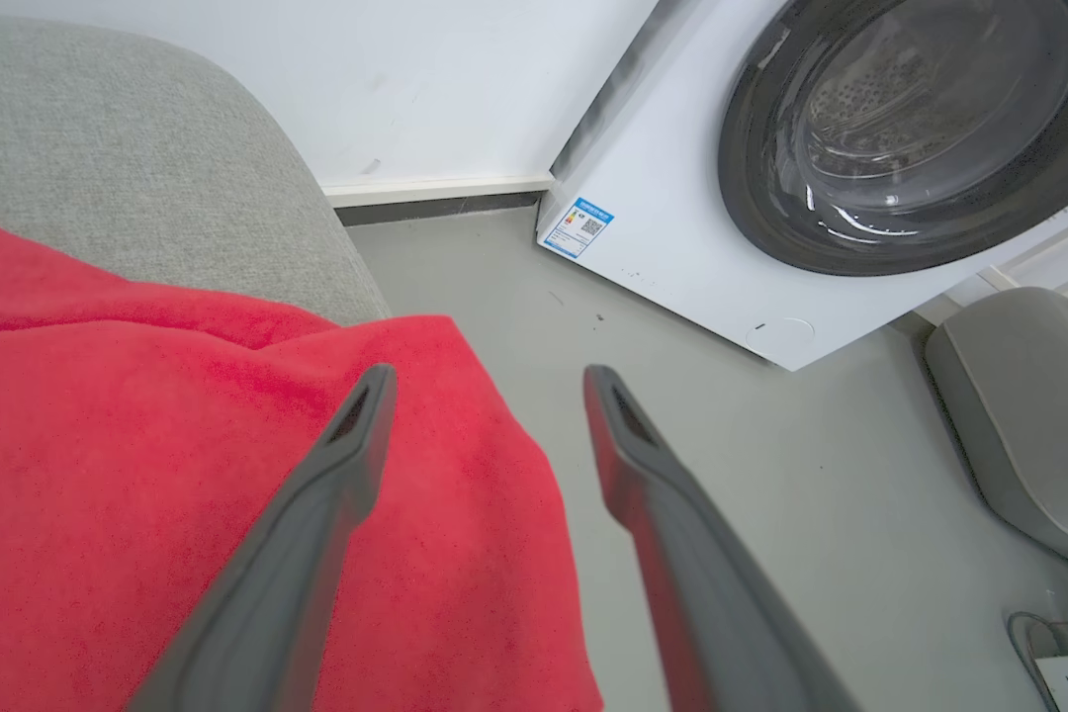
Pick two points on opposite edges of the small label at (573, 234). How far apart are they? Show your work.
True span: about 9.8 cm
Endpoints: (560, 251), (596, 207)
Span in pixels = sqrt((596 - 560)^2 + (251 - 207)^2) = 57 px
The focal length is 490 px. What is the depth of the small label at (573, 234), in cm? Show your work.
Distance from the camera = focal length * true span / span in pixels = 490 * 9.8 / 57 = 84.2 cm
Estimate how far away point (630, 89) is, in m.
0.657
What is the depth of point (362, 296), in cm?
22.5
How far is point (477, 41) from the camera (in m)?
0.544
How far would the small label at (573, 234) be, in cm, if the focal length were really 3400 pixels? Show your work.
Distance from the camera = focal length * true span / span in pixels = 3400 * 9.8 / 57 = 584.6 cm
